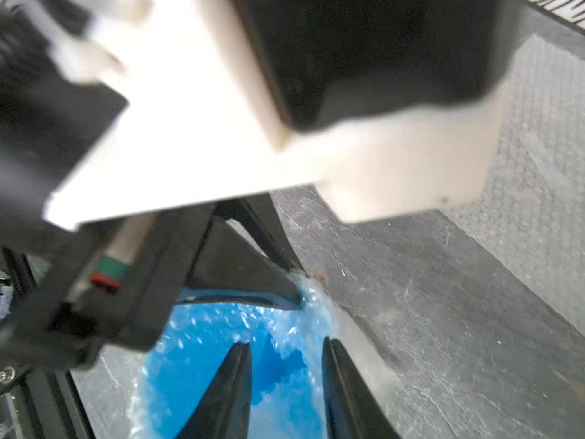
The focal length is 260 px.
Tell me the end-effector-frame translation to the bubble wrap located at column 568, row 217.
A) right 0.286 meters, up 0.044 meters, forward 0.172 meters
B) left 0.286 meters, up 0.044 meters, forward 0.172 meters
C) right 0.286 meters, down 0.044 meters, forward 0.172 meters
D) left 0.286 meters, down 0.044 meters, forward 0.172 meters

C

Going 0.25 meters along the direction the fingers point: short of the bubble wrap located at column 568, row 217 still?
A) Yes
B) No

B

